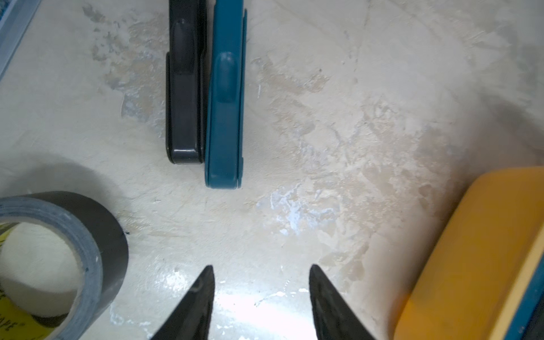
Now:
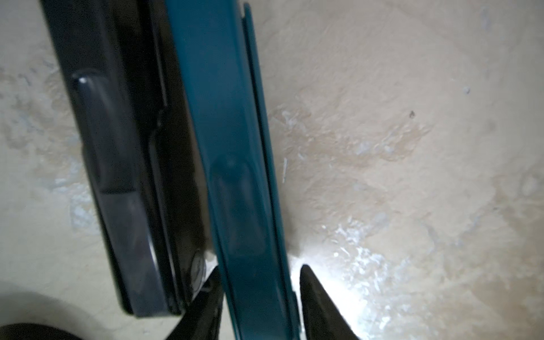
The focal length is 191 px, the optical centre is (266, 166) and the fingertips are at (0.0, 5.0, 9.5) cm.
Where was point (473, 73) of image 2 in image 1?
[344, 55]
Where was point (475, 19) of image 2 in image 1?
[341, 33]
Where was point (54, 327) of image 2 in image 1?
[82, 194]
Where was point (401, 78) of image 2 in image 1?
[314, 53]
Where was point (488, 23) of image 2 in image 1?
[347, 36]
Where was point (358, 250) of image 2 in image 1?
[299, 142]
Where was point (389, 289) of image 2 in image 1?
[318, 170]
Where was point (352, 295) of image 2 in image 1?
[298, 173]
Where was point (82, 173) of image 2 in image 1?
[138, 80]
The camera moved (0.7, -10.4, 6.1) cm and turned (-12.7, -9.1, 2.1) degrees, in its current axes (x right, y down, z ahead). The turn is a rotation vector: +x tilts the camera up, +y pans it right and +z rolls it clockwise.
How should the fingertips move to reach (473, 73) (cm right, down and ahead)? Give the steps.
In image 1: (344, 55)
Lens distortion: small, but non-square pixels can throw off triangulation
Estimated depth ≈ 8.5 cm
Right of the camera ≈ 9.3 cm
Down from the camera ≈ -3.8 cm
Offset = (right, down, depth) - fingertips = (9.3, -3.8, 8.5) - (0.0, 5.0, 9.5) = (9.3, -8.8, -1.0) cm
Is that point where the fingertips would close? no
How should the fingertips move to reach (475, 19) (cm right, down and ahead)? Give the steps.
In image 1: (341, 33)
Lens distortion: small, but non-square pixels can throw off triangulation
Estimated depth ≈ 8.1 cm
Right of the camera ≈ 9.0 cm
Down from the camera ≈ -5.8 cm
Offset = (right, down, depth) - fingertips = (9.0, -5.8, 8.1) - (0.0, 5.0, 9.5) = (9.0, -10.8, -1.4) cm
Is that point where the fingertips would close? no
